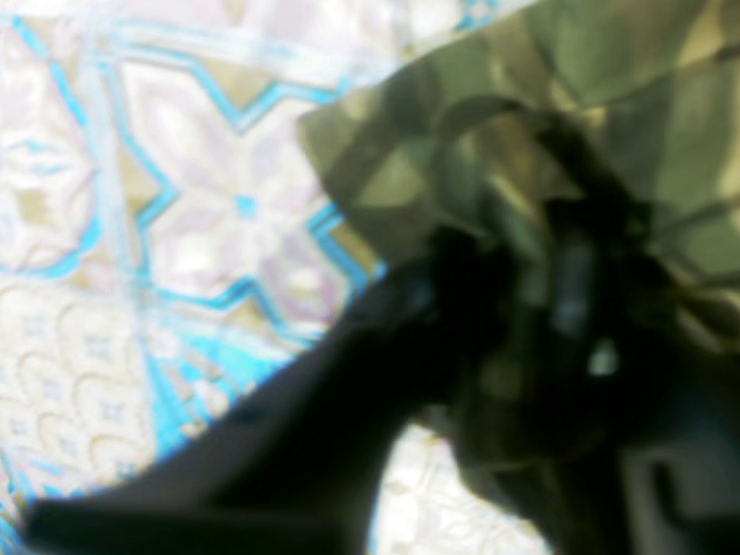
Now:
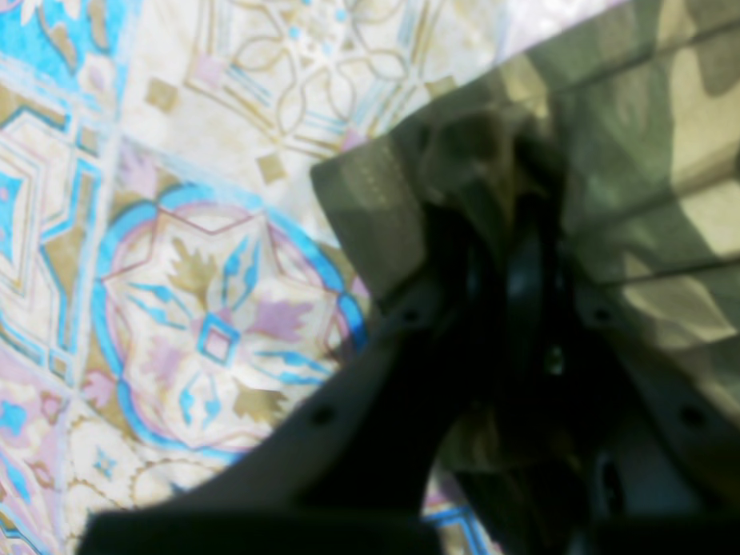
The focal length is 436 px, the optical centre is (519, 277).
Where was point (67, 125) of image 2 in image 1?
out of view
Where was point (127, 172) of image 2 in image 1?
out of view
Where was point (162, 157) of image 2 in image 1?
out of view
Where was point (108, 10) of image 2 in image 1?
out of view
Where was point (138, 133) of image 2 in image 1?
out of view
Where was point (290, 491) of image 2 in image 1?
on the gripper
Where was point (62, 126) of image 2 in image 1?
out of view
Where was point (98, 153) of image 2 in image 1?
out of view
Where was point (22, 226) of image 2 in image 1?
out of view
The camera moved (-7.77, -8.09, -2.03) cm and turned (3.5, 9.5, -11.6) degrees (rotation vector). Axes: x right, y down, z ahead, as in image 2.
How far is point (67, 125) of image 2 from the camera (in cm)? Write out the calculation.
Match in image 1: out of view, so can't triangulate
Depth by eye ~ 12.6 cm
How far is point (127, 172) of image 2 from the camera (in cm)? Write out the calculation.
Match in image 1: out of view, so can't triangulate
Depth by eye ~ 13.0 cm
